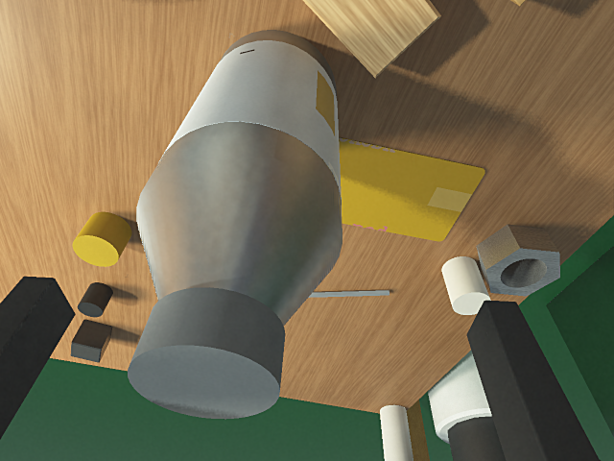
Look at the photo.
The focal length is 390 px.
How much farther from the viewer is the cap at pixel (464, 285) than the bottle at pixel (239, 228)?
=> Close to 146 millimeters.
How much farther from the viewer is the block at pixel (91, 341) than the nut at pixel (515, 249)?
=> Close to 85 millimeters.
How much farther from the viewer is pixel (512, 299) than the card at pixel (403, 189)?
=> Close to 59 millimeters.
How much farther from the viewer is pixel (106, 206) than pixel (141, 43)?
=> Close to 62 millimeters.
How much farther from the viewer is pixel (359, 378) than pixel (434, 177)?
=> Close to 148 millimeters.
How much farther from the viewer is pixel (456, 417) than the cylinder at pixel (103, 239)?
=> Close to 137 millimeters.
I want to know how far pixel (163, 109) is from the camera.
=> Around 190 millimeters.
